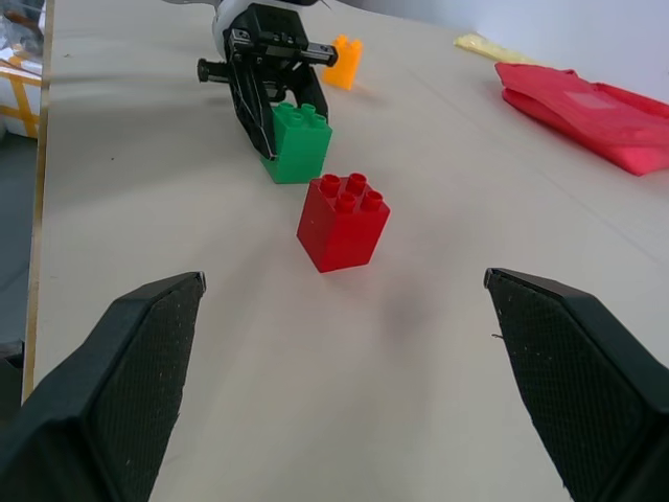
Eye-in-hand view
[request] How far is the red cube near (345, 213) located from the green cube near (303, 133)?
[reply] 8.0 centimetres
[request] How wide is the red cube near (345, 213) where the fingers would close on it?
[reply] 4.2 centimetres
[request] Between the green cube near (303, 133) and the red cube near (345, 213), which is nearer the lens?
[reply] the red cube
